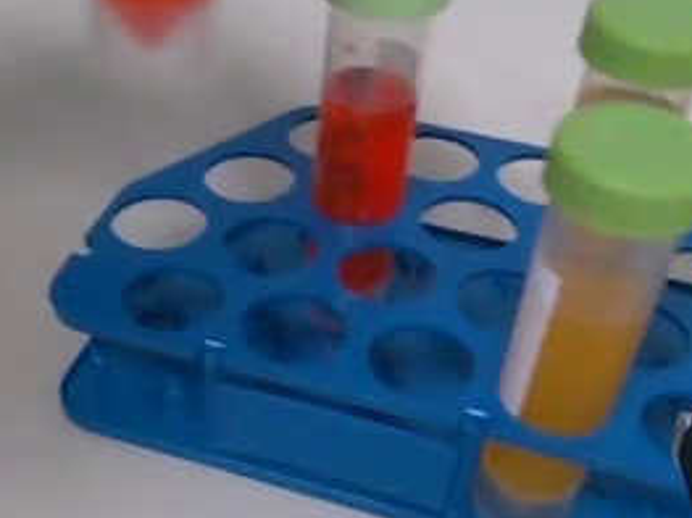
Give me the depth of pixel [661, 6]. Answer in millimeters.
Pixel [661, 6] sits about 274mm away.

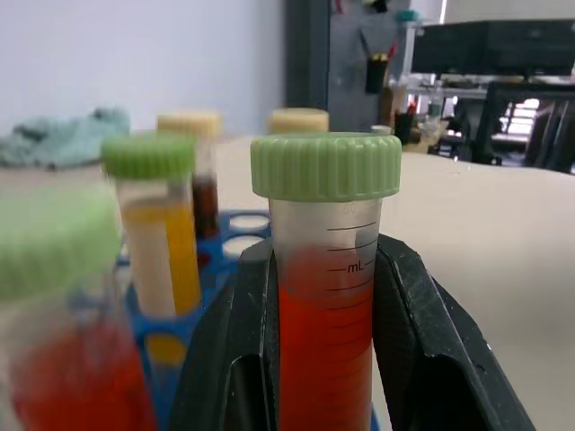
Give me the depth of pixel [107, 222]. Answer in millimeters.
Pixel [107, 222] sits about 73mm away.

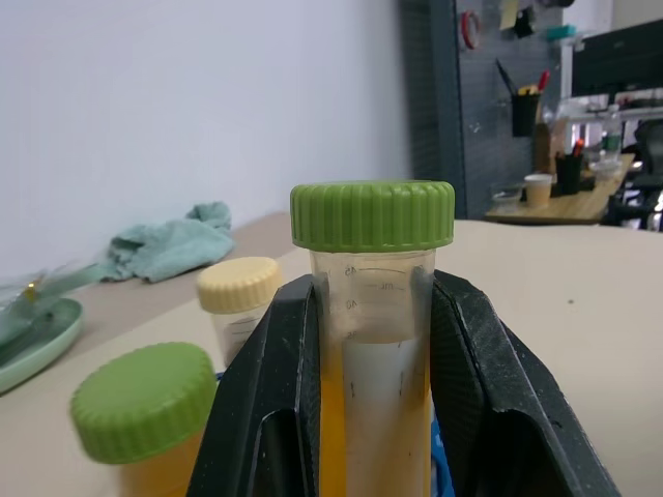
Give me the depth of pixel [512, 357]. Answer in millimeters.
Pixel [512, 357] sits about 64mm away.

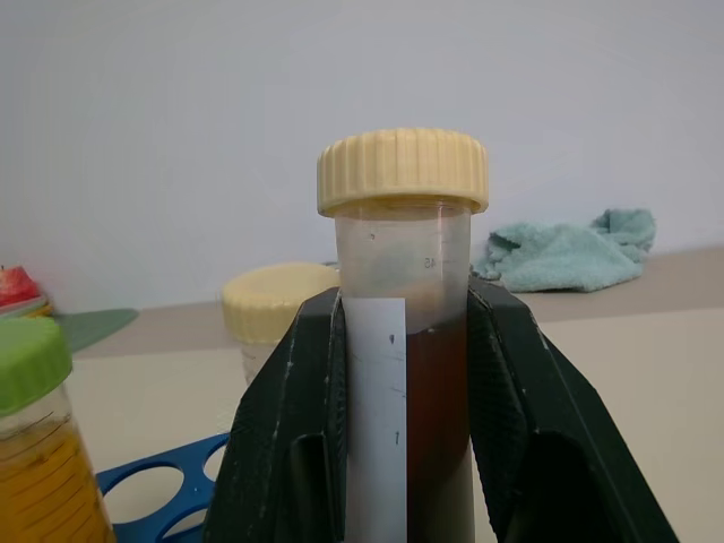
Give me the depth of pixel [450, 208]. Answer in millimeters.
Pixel [450, 208] sits about 80mm away.

